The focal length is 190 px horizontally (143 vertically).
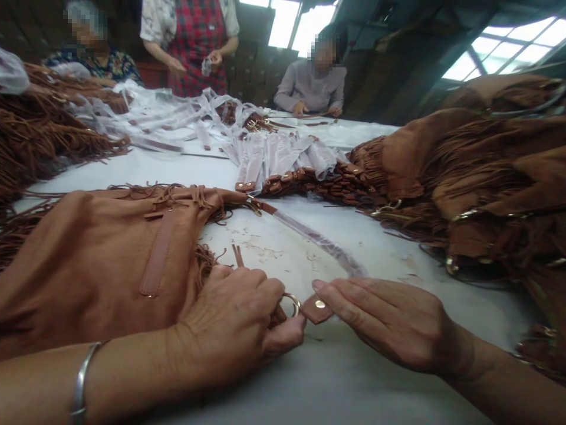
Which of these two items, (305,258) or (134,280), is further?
(305,258)

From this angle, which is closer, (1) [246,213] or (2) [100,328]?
(2) [100,328]

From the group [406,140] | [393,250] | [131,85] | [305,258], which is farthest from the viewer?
[131,85]

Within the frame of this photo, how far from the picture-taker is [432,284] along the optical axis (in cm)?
36.5

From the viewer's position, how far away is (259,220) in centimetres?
37.2

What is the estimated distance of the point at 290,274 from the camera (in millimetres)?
290

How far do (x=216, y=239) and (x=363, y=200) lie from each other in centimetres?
36.9

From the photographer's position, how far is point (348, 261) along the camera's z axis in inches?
9.99

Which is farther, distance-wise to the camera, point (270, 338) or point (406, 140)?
point (406, 140)

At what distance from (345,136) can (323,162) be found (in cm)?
71.0

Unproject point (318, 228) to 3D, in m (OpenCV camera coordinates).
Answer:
(0.067, 0.042, 0.403)

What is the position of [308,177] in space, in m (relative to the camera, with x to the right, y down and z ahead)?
(0.054, -0.108, 0.460)

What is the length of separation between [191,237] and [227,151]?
46.8 cm

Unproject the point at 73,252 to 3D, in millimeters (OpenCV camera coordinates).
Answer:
(-238, 61, 165)

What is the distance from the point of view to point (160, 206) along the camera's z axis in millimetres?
265

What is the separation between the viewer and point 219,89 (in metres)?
1.264

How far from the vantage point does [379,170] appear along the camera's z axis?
1.678 ft

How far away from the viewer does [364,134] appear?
3.529 ft

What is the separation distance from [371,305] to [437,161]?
1.576 feet

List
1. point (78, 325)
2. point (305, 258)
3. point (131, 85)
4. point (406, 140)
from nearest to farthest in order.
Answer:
point (78, 325) → point (305, 258) → point (406, 140) → point (131, 85)

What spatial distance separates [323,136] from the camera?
94.8cm

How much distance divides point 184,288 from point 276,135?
610 millimetres

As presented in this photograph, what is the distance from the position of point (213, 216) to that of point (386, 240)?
350mm
